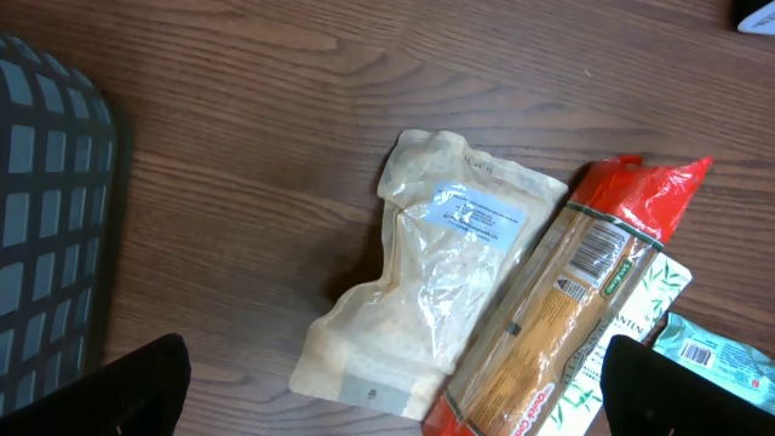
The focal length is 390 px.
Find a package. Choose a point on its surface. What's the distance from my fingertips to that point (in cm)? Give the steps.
Where the fingertips would meet: at (385, 358), depth ≈ 9.5 cm
Package: at (469, 204), depth ≈ 28.3 cm
Ahead = object depth − fingertip depth = 28.3 − 9.5 = 18.8 cm
Right of the fingertips ≈ 5.9 cm
Down from the fingertips ≈ -4.5 cm
Distance = √(ahead² + right² + down²) = √(18.8² + 5.9² + (-4.5)²) = 20.2 cm
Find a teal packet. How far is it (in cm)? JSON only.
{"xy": [722, 359], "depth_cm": 33.1}
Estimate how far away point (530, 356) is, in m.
0.279
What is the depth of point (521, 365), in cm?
28.2
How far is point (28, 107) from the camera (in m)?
0.188
